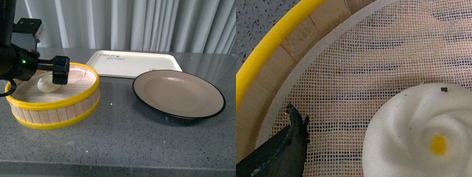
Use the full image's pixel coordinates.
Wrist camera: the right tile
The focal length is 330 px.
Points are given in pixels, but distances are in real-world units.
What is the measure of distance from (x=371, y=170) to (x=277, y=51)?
6.0cm

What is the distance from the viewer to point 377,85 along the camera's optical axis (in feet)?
0.503

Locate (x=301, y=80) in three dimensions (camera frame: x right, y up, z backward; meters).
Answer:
(-0.023, 0.004, -0.150)

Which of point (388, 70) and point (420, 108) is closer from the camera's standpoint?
point (420, 108)

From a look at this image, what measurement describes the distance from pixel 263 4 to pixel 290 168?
0.154 meters

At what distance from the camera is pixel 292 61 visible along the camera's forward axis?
14.5cm

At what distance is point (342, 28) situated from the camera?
0.509 feet

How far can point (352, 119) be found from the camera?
0.150m

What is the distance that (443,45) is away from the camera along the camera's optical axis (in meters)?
0.155

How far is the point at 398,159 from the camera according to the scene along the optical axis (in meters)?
0.110

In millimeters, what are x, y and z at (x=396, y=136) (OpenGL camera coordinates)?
(15, -16, -113)

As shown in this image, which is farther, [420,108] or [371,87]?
[371,87]

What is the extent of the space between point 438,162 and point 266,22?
5.97 inches

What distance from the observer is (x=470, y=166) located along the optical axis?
104 millimetres

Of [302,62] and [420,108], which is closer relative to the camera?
[420,108]

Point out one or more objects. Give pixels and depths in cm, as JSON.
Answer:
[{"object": "bun", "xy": [436, 160], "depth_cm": 10.5}]

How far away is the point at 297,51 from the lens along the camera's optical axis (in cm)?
14.5

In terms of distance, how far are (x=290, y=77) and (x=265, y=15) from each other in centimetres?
8.7
